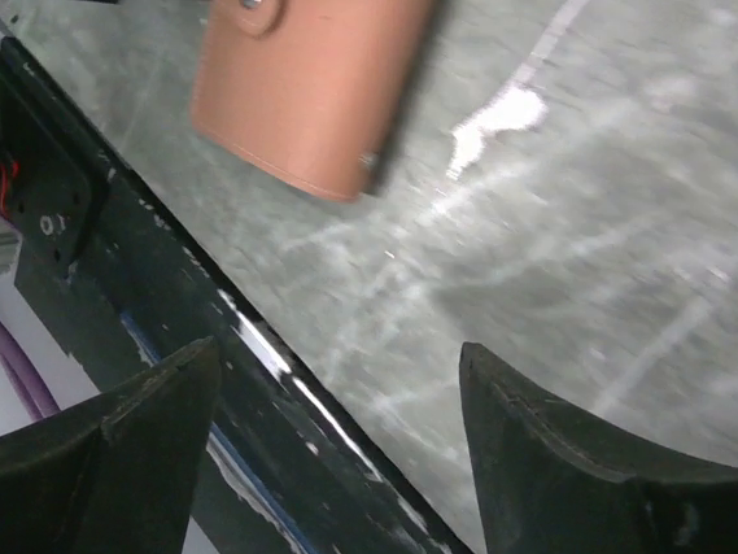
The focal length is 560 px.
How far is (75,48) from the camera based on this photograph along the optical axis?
0.276 meters

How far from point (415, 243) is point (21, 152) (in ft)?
0.775

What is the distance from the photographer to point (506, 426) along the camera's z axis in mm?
101

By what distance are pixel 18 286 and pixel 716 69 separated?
37.2 centimetres

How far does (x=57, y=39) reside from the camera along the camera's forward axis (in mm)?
283

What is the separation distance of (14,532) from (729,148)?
6.46 inches

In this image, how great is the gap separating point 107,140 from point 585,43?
232 mm

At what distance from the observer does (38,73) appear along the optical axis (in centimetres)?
29.9

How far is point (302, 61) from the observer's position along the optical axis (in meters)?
0.177

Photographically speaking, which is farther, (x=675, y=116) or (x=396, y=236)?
(x=396, y=236)

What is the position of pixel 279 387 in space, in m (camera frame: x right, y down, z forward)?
(-0.039, 0.048, 0.243)

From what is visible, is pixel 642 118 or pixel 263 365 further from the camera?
pixel 263 365

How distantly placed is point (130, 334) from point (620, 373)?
0.231 meters

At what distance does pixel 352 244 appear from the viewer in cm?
20.9

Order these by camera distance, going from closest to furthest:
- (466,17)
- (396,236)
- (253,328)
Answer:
(466,17)
(396,236)
(253,328)

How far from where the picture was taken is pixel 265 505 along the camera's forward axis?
0.839ft

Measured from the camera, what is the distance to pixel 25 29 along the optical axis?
0.977ft

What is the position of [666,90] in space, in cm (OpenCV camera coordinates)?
(7.7, -4.8, 14.7)

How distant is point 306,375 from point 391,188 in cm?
8.8

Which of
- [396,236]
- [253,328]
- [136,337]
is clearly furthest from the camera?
[136,337]

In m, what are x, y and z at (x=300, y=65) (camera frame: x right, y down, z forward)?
(-0.022, -0.067, 0.178)

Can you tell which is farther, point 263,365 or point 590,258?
point 263,365

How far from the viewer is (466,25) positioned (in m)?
0.171
